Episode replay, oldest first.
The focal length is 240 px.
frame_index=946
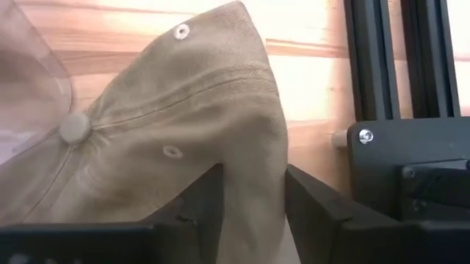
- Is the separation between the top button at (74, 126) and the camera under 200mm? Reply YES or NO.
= YES
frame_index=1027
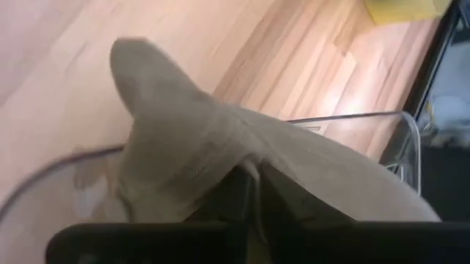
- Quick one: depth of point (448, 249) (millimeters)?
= 36
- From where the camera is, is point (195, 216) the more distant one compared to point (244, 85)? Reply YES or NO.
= NO
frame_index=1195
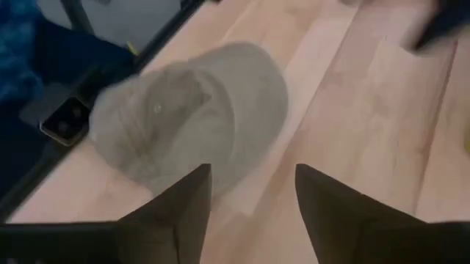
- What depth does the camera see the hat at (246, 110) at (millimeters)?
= 224
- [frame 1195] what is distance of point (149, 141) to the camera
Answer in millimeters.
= 219
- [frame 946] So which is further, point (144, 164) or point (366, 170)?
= point (366, 170)
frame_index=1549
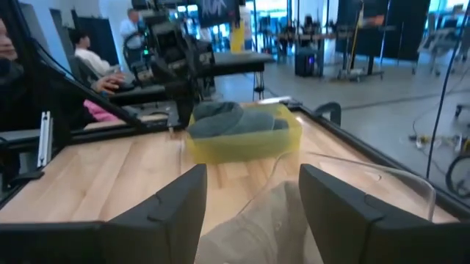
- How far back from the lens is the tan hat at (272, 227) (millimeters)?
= 195
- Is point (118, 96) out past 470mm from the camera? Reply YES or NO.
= YES
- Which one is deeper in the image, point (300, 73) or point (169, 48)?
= point (300, 73)
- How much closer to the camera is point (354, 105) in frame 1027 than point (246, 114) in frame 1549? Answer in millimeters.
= 231
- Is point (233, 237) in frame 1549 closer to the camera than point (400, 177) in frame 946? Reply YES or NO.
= NO
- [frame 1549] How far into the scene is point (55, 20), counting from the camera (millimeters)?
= 3426
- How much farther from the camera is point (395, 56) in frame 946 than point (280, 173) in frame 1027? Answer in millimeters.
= 88
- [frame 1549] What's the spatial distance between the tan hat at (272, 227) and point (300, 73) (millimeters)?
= 4928
